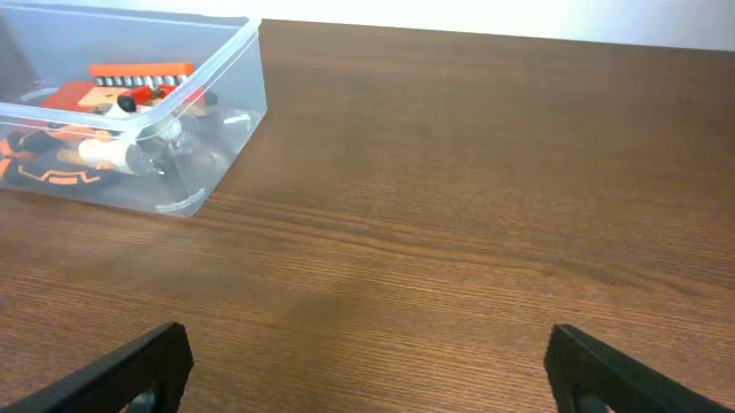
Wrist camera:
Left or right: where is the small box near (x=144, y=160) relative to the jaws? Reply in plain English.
Left, I think.

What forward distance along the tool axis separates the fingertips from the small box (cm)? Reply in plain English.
Still 17.3 centimeters.

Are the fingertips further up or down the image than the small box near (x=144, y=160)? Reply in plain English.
The fingertips are further down in the image.

